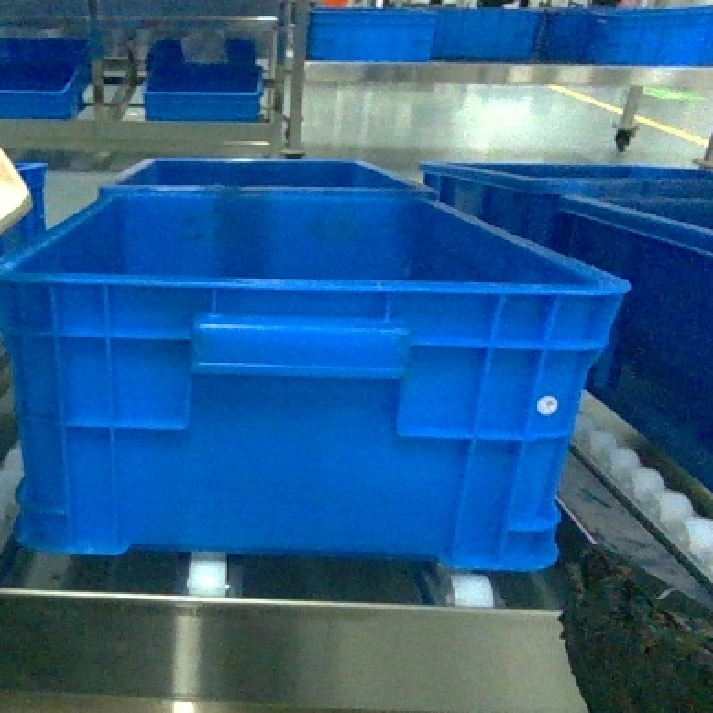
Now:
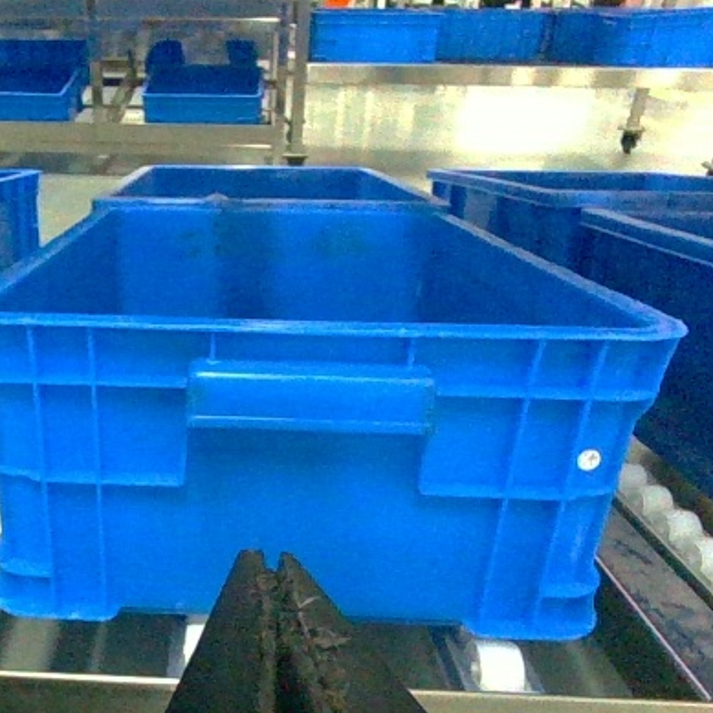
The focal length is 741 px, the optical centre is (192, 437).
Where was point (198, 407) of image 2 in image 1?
[201, 355]
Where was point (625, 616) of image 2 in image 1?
[583, 549]
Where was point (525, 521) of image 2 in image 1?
[491, 460]
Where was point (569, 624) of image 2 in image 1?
[533, 556]
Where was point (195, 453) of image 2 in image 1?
[198, 400]
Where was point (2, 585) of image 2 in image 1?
[24, 523]
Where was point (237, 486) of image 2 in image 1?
[235, 429]
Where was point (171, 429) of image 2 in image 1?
[177, 376]
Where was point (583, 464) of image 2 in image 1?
[542, 409]
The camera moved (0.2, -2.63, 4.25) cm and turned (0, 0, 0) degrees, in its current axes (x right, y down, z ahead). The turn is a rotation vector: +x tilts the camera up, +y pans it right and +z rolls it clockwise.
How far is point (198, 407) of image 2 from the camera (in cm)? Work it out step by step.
Same point in image 1: (201, 355)
Lens distortion: small
Corrected for the turn = (201, 355) rotated by (0, 0, 0) degrees = (201, 355)
Shift in y = 355 − 407 = -52 px
Pixels from centre = 355 − 437 = -82 px
Depth = (focal length × move down − pixels from centre × move ahead) ÷ shift = (741 × (-2.63) − (-82) × 4.25) ÷ (-52) = (-1948.83 − (-348.5)) ÷ (-52) = -1600.33 ÷ (-52) = 30.8 cm
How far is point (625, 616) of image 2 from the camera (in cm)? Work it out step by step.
Same point in image 1: (583, 549)
Lens distortion: small
Corrected for the turn = (583, 549) rotated by (0, 0, 0) degrees = (583, 549)
Shift in y = 549 − 616 = -67 px
Pixels from centre = 549 − 437 = 112 px
Depth = (focal length × move down − pixels from centre × move ahead) ÷ shift = (741 × (-2.63) − 112 × 4.25) ÷ (-67) = (-1948.83 − 476) ÷ (-67) = -2424.83 ÷ (-67) = 36.2 cm
